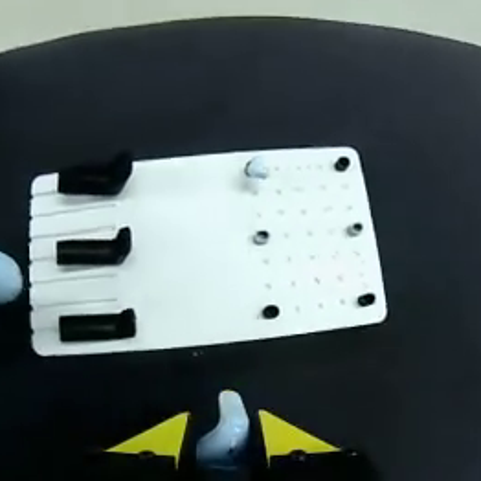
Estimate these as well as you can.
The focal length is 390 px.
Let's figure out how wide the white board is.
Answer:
About 15.9 cm.
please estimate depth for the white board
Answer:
About 30.8 cm.
